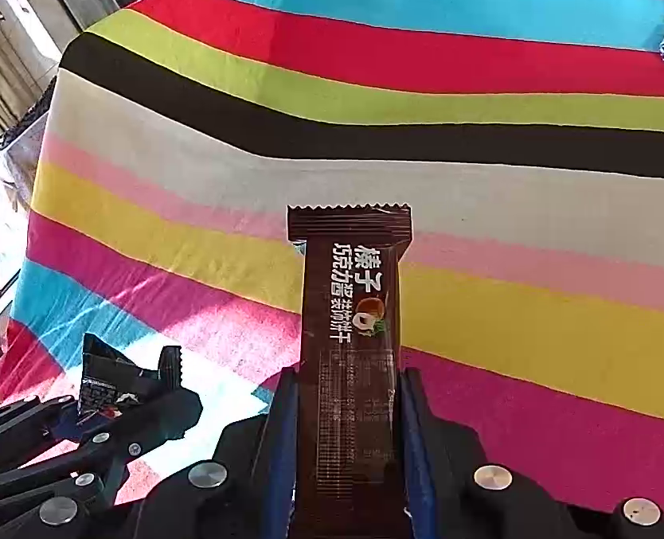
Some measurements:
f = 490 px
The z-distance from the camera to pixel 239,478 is 8.2cm.
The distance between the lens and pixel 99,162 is 39.4cm.
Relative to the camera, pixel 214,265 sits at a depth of 31.9cm.
